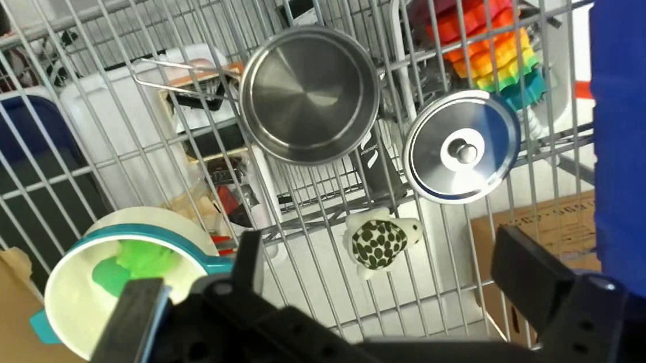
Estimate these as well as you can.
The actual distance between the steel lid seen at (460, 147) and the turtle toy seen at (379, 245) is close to 4 in.
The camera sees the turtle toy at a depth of 14 in.
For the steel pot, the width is 4 in.
